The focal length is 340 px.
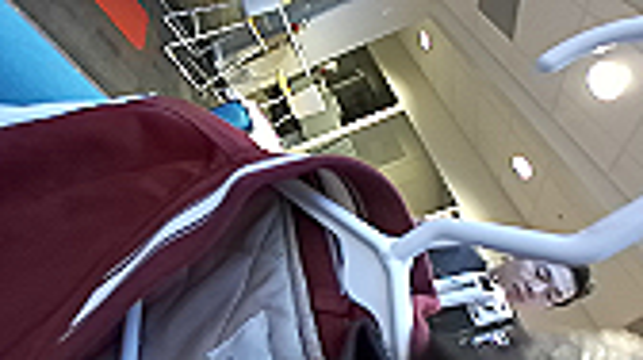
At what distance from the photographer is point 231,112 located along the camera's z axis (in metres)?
1.574

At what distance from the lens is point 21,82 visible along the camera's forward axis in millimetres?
503

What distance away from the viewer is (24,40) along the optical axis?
0.497 metres

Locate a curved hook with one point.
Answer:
(403, 250)

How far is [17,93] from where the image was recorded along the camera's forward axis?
50.6 centimetres

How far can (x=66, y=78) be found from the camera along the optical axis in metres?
0.549

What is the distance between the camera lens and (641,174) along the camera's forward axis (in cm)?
197.3
